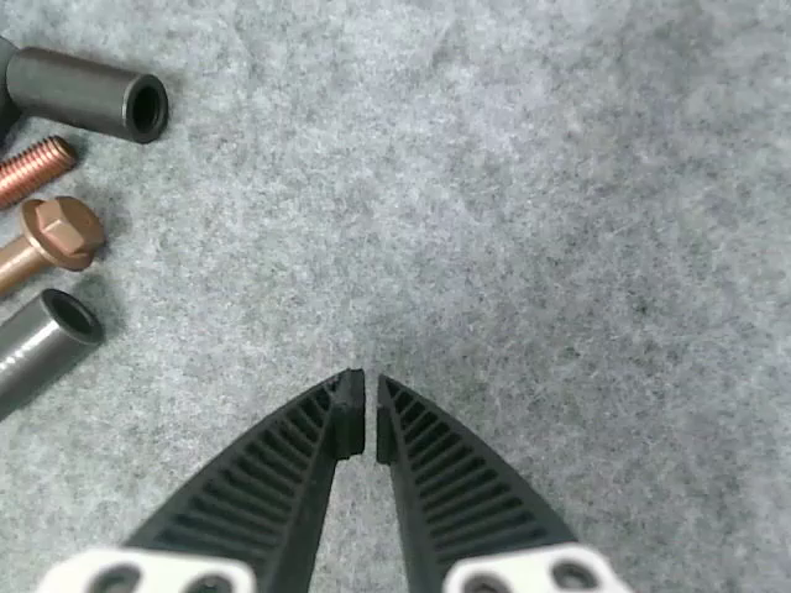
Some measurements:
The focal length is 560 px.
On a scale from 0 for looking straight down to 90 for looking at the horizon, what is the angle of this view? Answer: 8°
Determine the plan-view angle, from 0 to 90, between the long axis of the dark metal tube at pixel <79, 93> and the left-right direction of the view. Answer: 15°
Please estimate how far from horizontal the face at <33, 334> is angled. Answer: 2°
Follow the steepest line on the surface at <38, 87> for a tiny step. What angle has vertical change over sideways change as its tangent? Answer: 23°
